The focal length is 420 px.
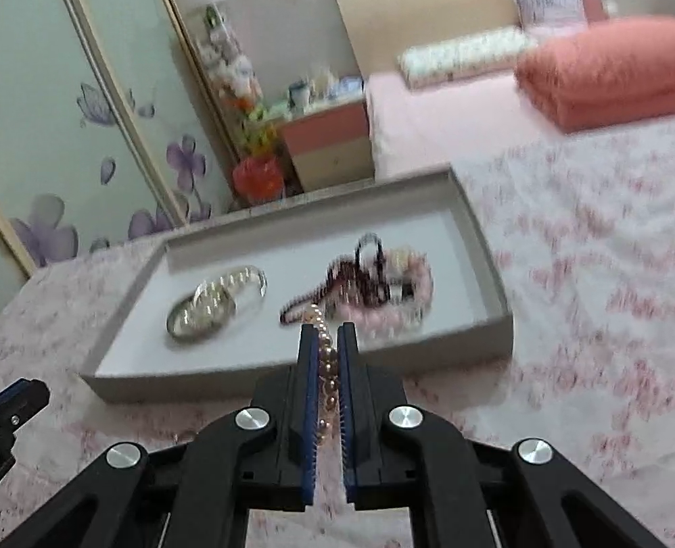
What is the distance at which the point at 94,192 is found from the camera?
1.272 m

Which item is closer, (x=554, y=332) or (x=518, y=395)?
(x=518, y=395)

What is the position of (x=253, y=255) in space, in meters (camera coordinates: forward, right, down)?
(0.424, -0.086, -0.019)

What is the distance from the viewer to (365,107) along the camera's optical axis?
6.168 feet

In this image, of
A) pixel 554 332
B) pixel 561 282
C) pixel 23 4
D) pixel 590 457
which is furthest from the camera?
pixel 23 4

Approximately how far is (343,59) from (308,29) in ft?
0.843

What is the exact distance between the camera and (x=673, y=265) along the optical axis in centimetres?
23.0

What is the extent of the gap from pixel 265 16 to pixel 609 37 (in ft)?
5.693

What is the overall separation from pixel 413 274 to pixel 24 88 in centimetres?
136.2

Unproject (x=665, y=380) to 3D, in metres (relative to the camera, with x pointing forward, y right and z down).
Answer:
(0.176, 0.185, 0.066)

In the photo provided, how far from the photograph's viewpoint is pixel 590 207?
0.313 m

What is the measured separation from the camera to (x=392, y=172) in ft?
3.861

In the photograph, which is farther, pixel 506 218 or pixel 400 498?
pixel 506 218

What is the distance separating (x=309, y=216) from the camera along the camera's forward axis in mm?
418

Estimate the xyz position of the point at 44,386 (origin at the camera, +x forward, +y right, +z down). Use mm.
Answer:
(213, -186, 77)

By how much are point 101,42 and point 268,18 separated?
99.3cm

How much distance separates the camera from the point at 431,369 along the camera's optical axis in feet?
0.802

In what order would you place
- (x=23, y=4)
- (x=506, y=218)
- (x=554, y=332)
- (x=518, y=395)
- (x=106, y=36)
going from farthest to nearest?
1. (x=106, y=36)
2. (x=23, y=4)
3. (x=506, y=218)
4. (x=554, y=332)
5. (x=518, y=395)

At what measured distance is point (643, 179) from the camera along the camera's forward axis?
31.3cm

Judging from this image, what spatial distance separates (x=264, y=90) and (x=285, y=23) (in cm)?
41.1

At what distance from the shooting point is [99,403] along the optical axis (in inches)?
12.25

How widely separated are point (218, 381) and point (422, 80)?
5.671ft

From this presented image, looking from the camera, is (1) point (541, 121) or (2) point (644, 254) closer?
(2) point (644, 254)
